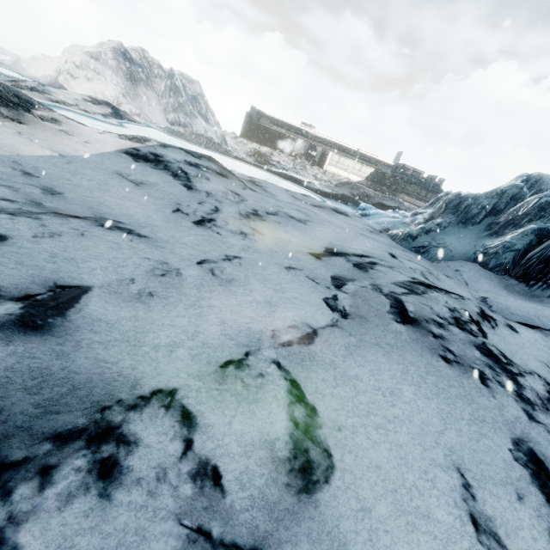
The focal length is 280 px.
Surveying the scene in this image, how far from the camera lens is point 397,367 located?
3525 mm

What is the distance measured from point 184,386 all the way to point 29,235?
2571 mm

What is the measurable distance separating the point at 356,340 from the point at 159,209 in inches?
192

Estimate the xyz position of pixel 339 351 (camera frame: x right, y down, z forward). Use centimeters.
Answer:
(79, 94, 338)

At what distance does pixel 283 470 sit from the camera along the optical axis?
186 cm

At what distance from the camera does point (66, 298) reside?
2.42 meters

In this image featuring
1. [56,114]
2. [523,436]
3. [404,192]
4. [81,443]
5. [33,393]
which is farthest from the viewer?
[404,192]

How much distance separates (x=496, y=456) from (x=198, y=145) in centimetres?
2331

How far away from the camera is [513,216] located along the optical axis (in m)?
11.2

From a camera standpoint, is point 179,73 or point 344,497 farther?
point 179,73

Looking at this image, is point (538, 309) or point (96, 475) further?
point (538, 309)

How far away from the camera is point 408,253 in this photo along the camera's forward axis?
11.6 m

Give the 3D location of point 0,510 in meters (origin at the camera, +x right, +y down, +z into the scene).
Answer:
(-1.13, 0.97, 1.13)

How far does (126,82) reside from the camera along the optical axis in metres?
24.4

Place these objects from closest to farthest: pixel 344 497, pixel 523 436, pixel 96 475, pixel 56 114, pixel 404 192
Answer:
pixel 96 475 → pixel 344 497 → pixel 523 436 → pixel 56 114 → pixel 404 192

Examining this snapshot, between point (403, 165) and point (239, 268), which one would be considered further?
point (403, 165)

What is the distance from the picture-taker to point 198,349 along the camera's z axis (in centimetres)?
256

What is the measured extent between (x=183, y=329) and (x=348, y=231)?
31.0 ft

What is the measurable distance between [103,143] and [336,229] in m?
8.17

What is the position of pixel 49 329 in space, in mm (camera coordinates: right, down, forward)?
(-1692, 409, 2062)

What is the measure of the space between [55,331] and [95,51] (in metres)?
30.7

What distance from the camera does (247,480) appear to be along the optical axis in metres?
1.70

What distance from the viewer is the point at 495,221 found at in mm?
11875
